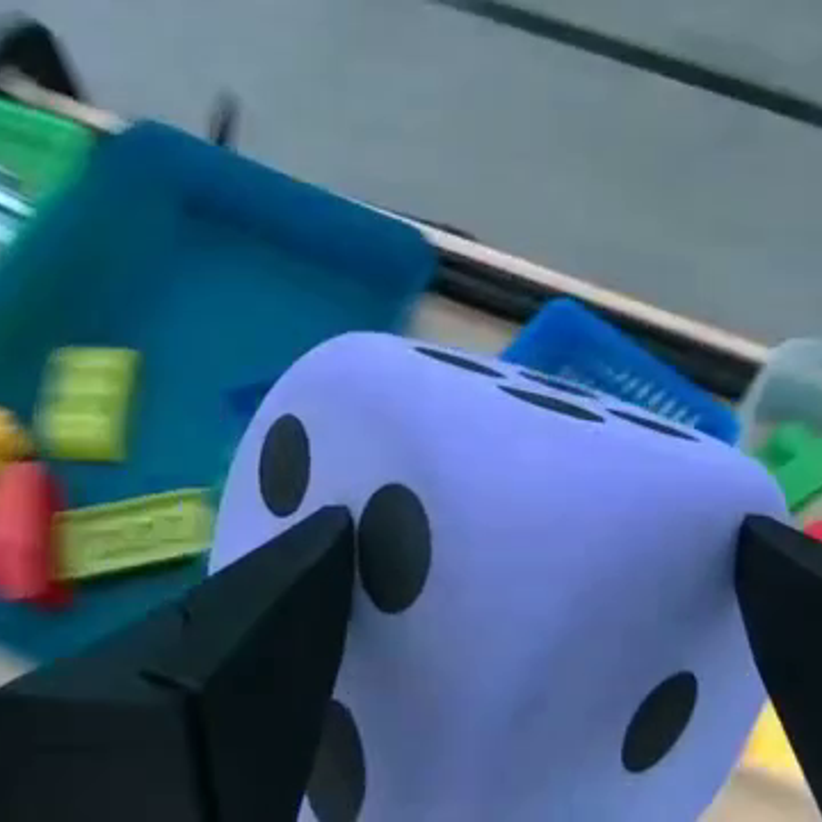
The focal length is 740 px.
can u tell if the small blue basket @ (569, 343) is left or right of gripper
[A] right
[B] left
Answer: A
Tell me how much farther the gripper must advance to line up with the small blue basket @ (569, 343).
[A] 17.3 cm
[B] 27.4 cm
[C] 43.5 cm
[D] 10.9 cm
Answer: B
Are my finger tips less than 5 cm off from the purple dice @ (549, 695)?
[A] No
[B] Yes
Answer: B
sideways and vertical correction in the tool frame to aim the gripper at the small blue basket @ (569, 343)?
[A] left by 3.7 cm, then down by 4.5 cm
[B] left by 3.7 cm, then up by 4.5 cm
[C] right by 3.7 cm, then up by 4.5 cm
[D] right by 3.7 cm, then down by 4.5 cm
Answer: D
